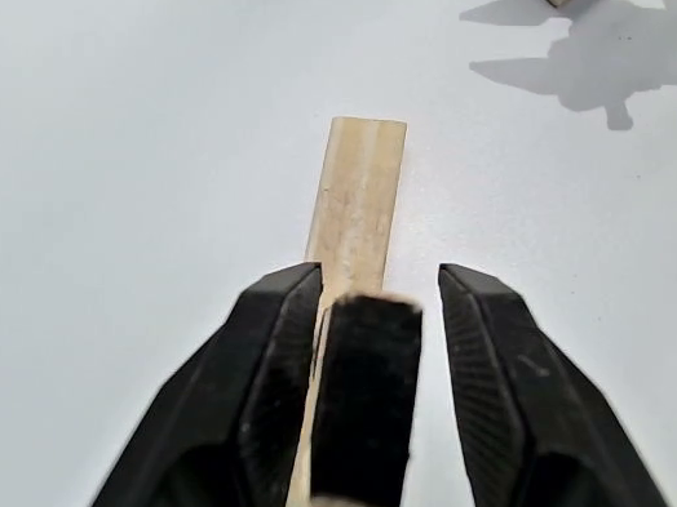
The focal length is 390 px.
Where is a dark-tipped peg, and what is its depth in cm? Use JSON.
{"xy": [364, 400], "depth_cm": 8.4}
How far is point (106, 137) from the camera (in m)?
0.19
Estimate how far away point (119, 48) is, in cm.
20.2
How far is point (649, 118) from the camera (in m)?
0.22
